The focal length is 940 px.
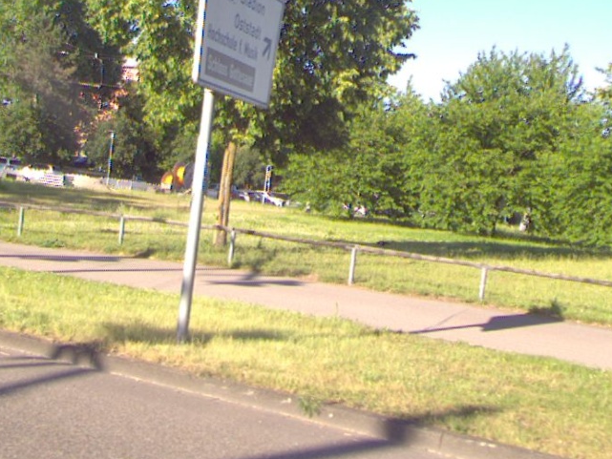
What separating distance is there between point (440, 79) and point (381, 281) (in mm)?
34368

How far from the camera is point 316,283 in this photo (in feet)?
52.8

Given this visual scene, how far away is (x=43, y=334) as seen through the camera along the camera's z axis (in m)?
8.28

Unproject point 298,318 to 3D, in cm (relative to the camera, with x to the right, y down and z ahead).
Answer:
(-10, 104, 1149)

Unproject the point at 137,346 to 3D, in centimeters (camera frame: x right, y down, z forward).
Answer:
(-144, 97, 804)

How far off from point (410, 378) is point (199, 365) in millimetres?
2085

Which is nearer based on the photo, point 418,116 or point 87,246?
point 87,246

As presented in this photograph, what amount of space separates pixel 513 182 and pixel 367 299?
106ft

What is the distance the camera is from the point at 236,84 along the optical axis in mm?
8972

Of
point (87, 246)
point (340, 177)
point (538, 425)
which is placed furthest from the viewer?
point (340, 177)

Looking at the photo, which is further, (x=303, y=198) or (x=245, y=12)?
(x=303, y=198)

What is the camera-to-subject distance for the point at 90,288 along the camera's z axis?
11.6 metres

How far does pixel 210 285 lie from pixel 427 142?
39.6 meters

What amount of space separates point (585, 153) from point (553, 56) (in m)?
8.39

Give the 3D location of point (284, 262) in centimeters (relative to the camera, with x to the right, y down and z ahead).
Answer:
(-41, 62, 1815)

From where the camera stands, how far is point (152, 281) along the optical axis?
1399cm

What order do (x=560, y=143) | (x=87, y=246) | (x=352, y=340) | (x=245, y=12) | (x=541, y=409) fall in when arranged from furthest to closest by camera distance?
(x=560, y=143)
(x=87, y=246)
(x=352, y=340)
(x=245, y=12)
(x=541, y=409)

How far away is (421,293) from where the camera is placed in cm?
1584

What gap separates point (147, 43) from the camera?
18.1 metres

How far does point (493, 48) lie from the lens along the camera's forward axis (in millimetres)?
47020

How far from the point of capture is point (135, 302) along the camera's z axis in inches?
436

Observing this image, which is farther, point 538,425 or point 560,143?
point 560,143

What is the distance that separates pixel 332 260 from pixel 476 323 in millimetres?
7434
